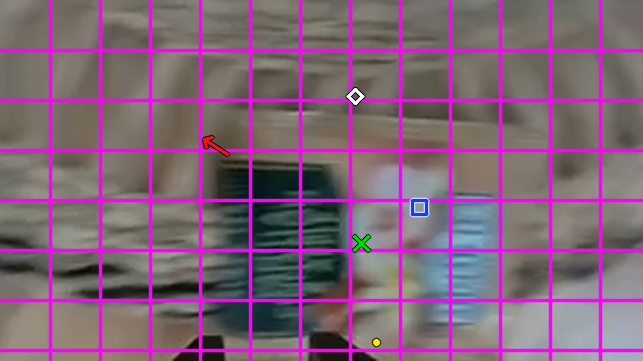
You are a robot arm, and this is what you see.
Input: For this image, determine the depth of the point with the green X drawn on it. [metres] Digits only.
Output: 0.177
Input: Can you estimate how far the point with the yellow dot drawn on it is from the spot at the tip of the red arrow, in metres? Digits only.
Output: 0.073
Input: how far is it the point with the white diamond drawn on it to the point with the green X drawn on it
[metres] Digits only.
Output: 0.037
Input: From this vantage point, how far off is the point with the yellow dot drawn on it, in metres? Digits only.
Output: 0.187
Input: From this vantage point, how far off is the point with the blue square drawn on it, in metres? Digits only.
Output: 0.179
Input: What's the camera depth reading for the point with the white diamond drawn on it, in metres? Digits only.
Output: 0.167
